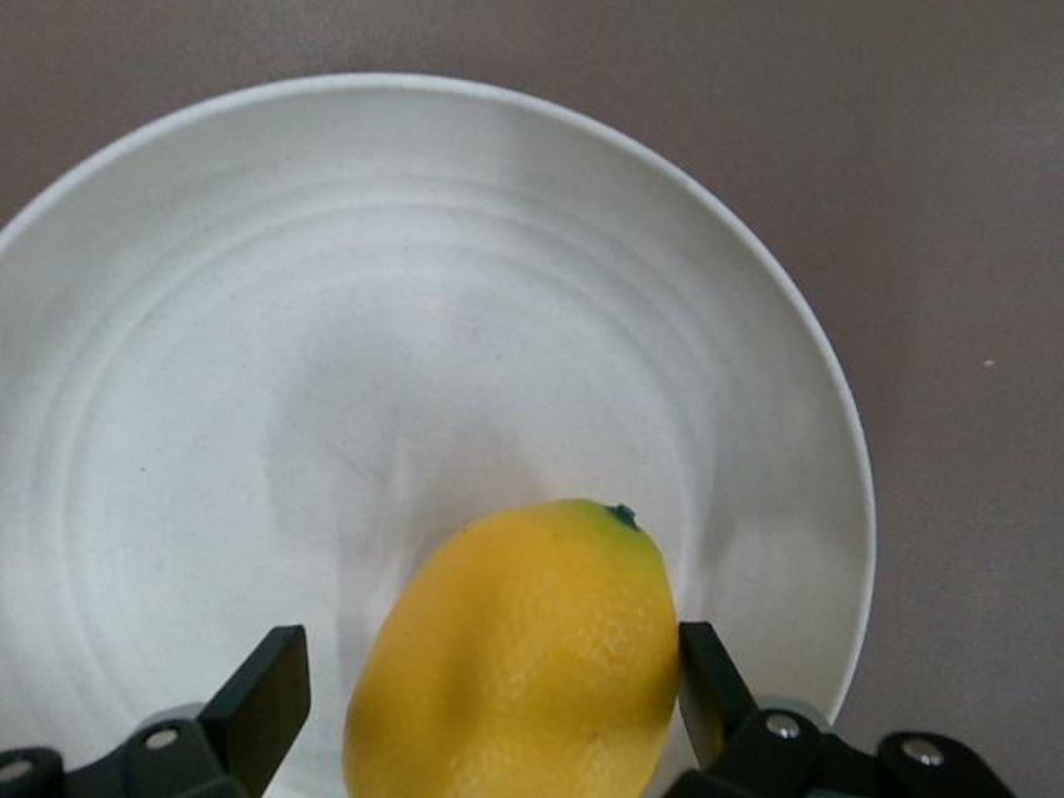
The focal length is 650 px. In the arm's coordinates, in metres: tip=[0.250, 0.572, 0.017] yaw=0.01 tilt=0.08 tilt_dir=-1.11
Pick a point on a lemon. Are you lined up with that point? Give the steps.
Lemon: pixel (522, 669)
Going straight down, the gripper lands at: (493, 635)
Offset right in the image ≈ 0.006 m
Offset up in the image ≈ 0.018 m (as if seen from straight overhead; perspective puts the point's pixel below the landing spot)
Image right, in the arm's axes = (cos(yaw), sin(yaw)) = (cos(0.01), sin(0.01)) = (1.000, 0.010)
Image up, in the arm's axes = (-sin(yaw), cos(yaw)) = (-0.010, 1.000)
Move = offset right × image right + offset up × image up = 0.006 × (1.000, 0.010) + 0.018 × (-0.010, 1.000) = (0.006, 0.018) m
New position = tip + move = (0.250, 0.572) + (0.006, 0.018) = (0.256, 0.590) m
Distance to move = √(0.006² + 0.018²) = 0.019 m
Lined up (within 0.02 m)? 0.019 < 0.02, so yes
